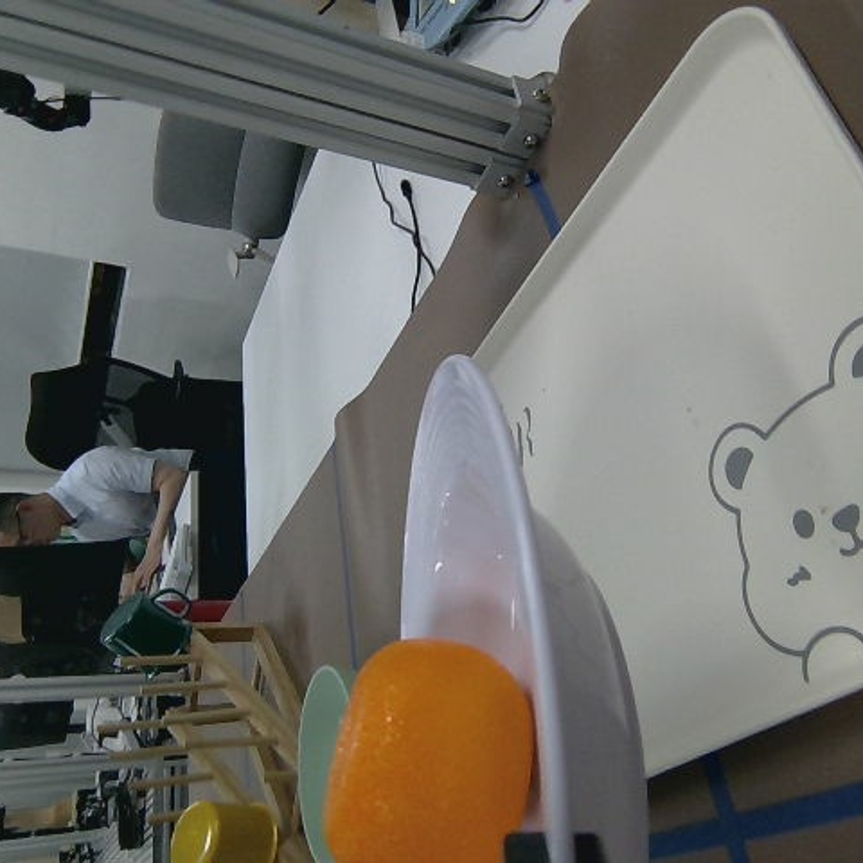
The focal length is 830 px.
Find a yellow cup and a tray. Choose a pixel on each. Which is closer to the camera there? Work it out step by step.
Yellow cup: at (214, 831), depth ≈ 72.9 cm
Tray: at (786, 459), depth ≈ 31.7 cm
Depths: 31.7 < 72.9
Closer: tray
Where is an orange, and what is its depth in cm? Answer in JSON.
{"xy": [430, 777], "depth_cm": 18.0}
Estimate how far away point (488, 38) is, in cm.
81.9
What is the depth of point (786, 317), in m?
0.324
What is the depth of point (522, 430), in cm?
49.3
